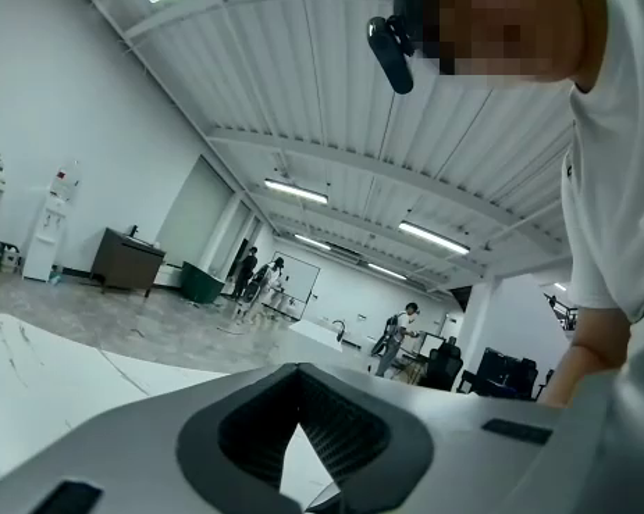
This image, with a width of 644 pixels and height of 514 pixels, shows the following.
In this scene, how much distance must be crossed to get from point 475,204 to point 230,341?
3.792 meters

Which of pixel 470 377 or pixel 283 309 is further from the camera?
pixel 283 309

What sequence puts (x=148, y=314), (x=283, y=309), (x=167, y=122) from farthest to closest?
(x=283, y=309) → (x=167, y=122) → (x=148, y=314)

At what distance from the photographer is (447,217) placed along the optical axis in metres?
3.222

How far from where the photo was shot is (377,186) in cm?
323.3

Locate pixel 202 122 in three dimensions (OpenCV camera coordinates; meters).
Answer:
(-1.891, -2.230, 2.761)

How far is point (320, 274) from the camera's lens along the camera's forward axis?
481.9 cm

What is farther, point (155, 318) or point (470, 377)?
point (470, 377)

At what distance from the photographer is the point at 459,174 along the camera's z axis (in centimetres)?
226.0

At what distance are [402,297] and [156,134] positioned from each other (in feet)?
18.337

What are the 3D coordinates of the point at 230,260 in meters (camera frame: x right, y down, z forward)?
(-2.016, 0.072, 4.343)

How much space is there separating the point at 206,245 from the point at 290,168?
101.79 inches

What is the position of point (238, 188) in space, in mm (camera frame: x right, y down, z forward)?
(-1906, -1619, 4498)

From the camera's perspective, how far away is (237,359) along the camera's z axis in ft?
7.366

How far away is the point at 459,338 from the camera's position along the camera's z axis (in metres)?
4.044

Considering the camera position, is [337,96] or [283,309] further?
[283,309]

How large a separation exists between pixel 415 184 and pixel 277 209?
121.64 inches

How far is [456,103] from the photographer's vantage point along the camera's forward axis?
1480 mm

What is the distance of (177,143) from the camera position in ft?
8.842

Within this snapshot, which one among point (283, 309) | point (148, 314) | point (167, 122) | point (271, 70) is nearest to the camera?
point (271, 70)

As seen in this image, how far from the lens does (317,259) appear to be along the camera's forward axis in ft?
16.064

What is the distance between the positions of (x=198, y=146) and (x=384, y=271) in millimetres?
4617

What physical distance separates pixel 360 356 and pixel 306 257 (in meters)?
2.526
